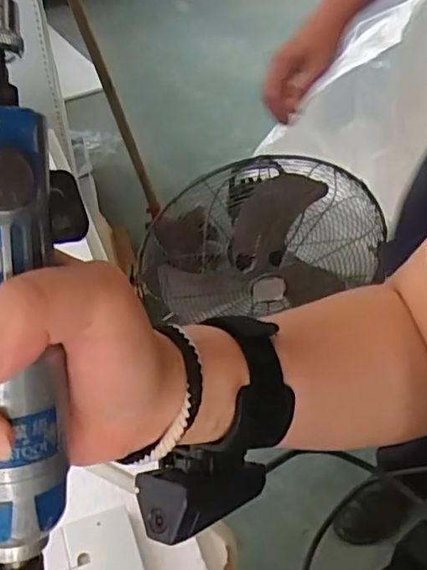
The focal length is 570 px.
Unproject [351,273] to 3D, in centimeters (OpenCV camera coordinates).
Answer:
(34.1, -2.9, 145.2)

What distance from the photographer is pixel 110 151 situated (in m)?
2.818

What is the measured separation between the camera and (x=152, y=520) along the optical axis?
10.55 inches

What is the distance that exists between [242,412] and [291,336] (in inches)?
2.06

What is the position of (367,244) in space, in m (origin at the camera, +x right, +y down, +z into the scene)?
(0.365, -0.096, 1.396)

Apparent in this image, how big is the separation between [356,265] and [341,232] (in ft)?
0.416

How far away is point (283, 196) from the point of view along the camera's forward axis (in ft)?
3.914

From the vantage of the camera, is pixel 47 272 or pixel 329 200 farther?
pixel 329 200

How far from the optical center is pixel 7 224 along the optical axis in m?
0.169

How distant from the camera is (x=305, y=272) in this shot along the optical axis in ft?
4.329

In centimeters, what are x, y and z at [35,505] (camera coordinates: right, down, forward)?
(-5.9, 7.4, 18.6)

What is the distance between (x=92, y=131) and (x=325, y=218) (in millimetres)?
1839

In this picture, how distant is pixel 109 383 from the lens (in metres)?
0.191

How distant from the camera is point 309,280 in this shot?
1.326m

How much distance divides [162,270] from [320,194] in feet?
1.275

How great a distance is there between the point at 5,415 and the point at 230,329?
12.0 cm

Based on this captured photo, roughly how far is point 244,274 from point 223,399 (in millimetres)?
1118

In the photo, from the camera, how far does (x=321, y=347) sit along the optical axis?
302mm

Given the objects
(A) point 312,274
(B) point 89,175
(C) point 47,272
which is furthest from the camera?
(B) point 89,175

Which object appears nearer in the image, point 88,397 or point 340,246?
point 88,397

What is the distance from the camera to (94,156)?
2769 mm

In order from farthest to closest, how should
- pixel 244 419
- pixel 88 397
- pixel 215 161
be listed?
1. pixel 215 161
2. pixel 244 419
3. pixel 88 397

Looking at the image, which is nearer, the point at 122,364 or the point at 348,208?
the point at 122,364
